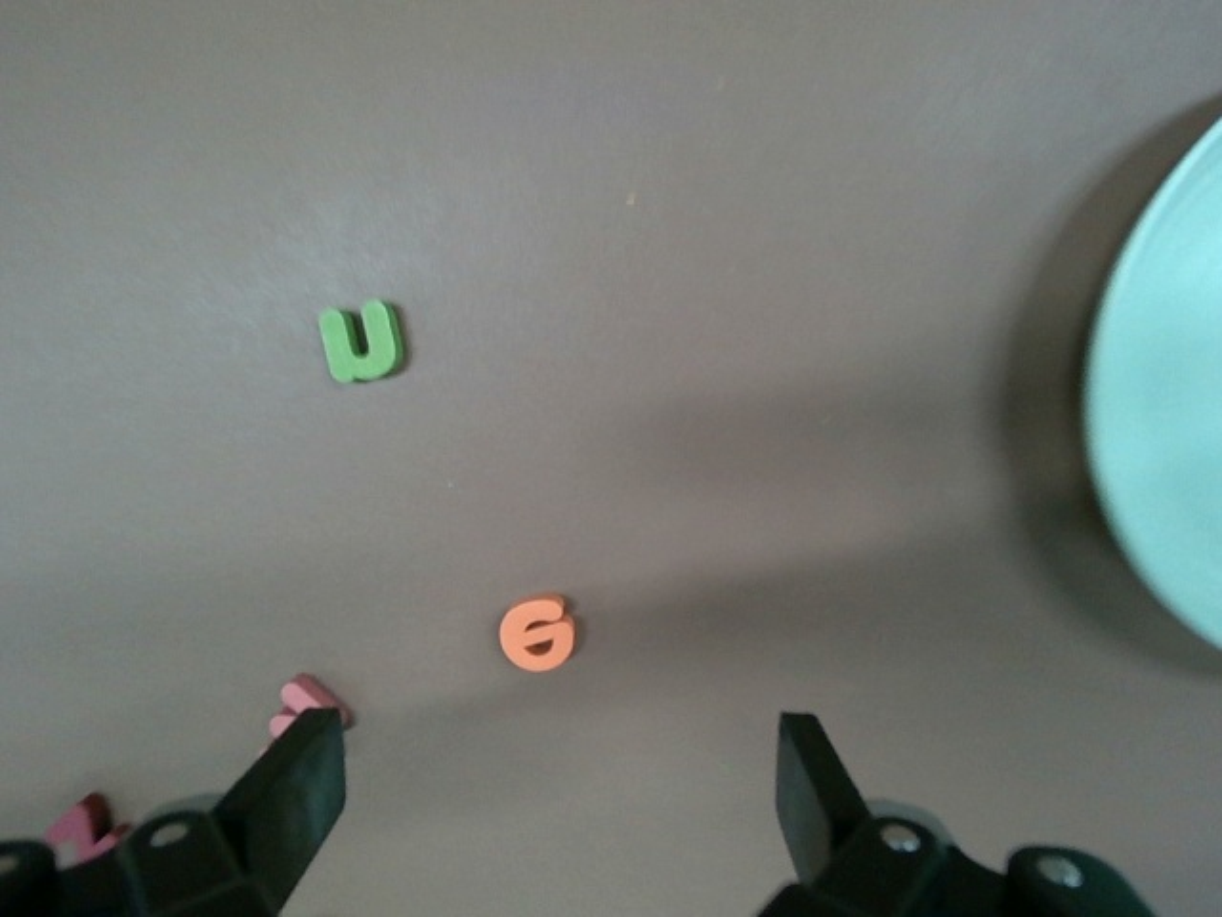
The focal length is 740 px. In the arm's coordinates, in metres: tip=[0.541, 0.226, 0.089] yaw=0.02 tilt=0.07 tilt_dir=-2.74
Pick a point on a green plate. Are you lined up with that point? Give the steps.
Green plate: pixel (1167, 438)
Going straight down, the gripper lands at: (599, 594)
Offset right in the picture ≈ 0.182 m
Offset up in the picture ≈ 0.054 m
Picture right, in the arm's axes = (cos(yaw), sin(yaw)) = (cos(0.02), sin(0.02)) = (1.000, 0.020)
Picture up, in the arm's axes = (-sin(yaw), cos(yaw)) = (-0.020, 1.000)
Move = offset right * picture right + offset up * picture up = 0.182 * (1.000, 0.020) + 0.054 * (-0.020, 1.000) = (0.181, 0.058) m
New position = tip + move = (0.541, 0.226) + (0.181, 0.058) = (0.722, 0.284) m
Length of the move = sqrt(0.181^2 + 0.058^2) = 0.190 m
Lined up (within 0.02 m)? 0.190 >= 0.02, so no
